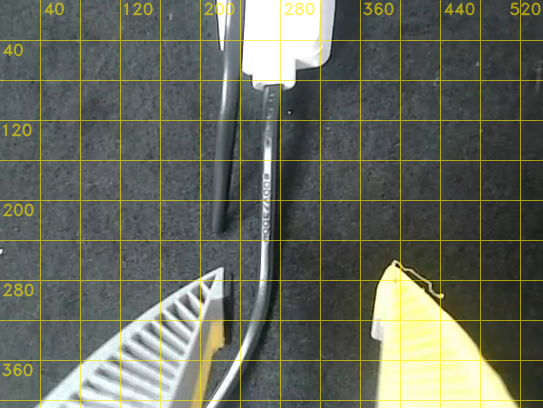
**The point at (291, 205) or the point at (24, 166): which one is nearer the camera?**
the point at (291, 205)

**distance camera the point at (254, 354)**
0.142 m

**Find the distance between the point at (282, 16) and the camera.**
0.127 m

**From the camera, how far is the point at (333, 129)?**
0.139 m

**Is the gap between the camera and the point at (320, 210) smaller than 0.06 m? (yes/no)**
no

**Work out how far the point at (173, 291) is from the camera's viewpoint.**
0.151 m

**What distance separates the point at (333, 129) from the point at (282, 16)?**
0.034 m

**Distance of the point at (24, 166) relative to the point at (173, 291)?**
0.074 m

